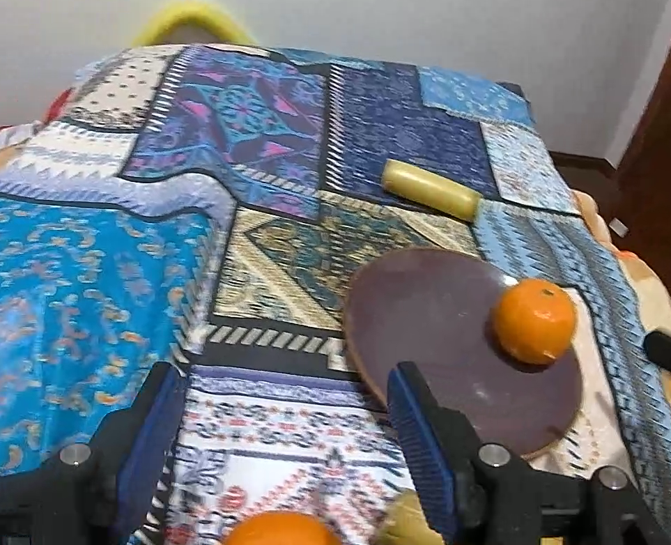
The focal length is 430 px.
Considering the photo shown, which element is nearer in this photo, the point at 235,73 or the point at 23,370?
the point at 23,370

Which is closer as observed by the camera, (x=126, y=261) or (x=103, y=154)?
(x=126, y=261)

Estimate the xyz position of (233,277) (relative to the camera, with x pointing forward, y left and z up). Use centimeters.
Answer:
(30.8, 7.5, -0.3)

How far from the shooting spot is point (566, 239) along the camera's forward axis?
443mm

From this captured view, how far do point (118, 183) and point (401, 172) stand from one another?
0.28 metres

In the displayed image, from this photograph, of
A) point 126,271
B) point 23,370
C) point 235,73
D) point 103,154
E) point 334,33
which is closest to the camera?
point 23,370

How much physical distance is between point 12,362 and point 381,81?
1.810 ft

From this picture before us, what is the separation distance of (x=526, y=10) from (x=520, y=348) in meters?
1.51

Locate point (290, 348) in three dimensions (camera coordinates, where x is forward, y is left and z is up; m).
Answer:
(0.275, 0.029, -0.049)

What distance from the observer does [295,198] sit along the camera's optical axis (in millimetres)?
393

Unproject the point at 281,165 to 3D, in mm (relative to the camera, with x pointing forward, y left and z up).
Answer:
(417, 53, 107)

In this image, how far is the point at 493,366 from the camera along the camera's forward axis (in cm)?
29.8

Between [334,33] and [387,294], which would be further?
[334,33]

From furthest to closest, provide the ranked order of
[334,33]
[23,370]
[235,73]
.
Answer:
[334,33] → [235,73] → [23,370]

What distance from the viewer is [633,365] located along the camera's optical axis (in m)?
0.33

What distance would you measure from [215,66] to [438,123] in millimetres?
295

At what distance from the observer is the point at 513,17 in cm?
126.5

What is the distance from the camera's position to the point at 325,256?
35.5cm

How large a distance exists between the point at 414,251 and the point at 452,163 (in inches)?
7.84

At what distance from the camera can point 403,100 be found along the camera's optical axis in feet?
1.79

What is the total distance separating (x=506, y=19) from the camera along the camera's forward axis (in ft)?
4.17

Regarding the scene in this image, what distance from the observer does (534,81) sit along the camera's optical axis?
1.51m

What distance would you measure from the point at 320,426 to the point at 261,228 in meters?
0.18
